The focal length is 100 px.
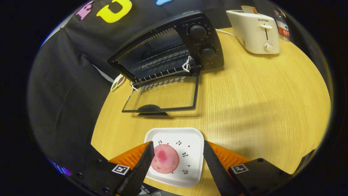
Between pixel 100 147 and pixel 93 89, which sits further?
pixel 93 89

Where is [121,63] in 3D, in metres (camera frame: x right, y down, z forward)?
(-0.187, -0.143, 0.321)

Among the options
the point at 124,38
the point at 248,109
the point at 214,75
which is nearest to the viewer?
the point at 248,109

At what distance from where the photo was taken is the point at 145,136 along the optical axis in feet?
0.89

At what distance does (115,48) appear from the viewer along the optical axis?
2.235 feet

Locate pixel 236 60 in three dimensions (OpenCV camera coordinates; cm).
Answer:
(18.0, -12.9, 24.7)

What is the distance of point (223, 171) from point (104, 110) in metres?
0.72

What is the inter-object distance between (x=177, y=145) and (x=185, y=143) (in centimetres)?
2.2

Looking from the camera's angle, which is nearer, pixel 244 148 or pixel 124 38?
pixel 244 148

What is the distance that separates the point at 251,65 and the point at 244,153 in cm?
25.0

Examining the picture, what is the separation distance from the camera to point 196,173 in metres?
0.15

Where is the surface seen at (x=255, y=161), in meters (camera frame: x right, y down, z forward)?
(0.074, 0.066, 0.055)

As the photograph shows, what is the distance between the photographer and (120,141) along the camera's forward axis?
1.047ft

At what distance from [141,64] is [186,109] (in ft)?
1.12

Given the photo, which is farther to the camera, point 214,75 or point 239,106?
point 214,75

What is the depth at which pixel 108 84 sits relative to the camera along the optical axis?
3.173ft

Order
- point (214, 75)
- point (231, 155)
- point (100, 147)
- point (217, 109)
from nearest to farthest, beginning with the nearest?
1. point (231, 155)
2. point (217, 109)
3. point (214, 75)
4. point (100, 147)

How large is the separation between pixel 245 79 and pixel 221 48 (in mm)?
104

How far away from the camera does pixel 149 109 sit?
0.25 m

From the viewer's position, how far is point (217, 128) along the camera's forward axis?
0.19 m

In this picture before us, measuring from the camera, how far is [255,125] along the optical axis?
5.85 inches

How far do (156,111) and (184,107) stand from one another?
2.86 inches

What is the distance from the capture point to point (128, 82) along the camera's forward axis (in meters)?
0.54
